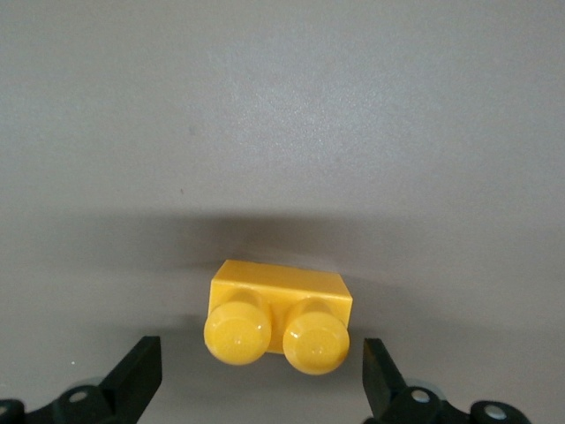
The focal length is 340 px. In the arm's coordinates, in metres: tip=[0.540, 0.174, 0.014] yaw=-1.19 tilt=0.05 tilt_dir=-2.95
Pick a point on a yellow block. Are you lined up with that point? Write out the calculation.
Yellow block: pixel (278, 318)
Going straight down, the gripper lands at: (266, 324)
Error right in the picture: about 0.008 m
Error up in the picture: about 0.019 m
Picture right, in the arm's axes = (cos(yaw), sin(yaw)) = (cos(-1.19), sin(-1.19)) = (0.372, -0.928)
Picture up, in the arm's axes = (-sin(yaw), cos(yaw)) = (0.928, 0.372)
Move = error right * picture right + error up * picture up = 0.008 * (0.372, -0.928) + 0.019 * (0.928, 0.372) = (0.021, 0.000) m
Target = tip + move = (0.540, 0.174) + (0.021, 0.000) = (0.561, 0.174) m
Distance to move = sqrt(0.021^2 + 0.000^2) = 0.021 m
Lined up (within 0.02 m)? 0.021 >= 0.02, so no
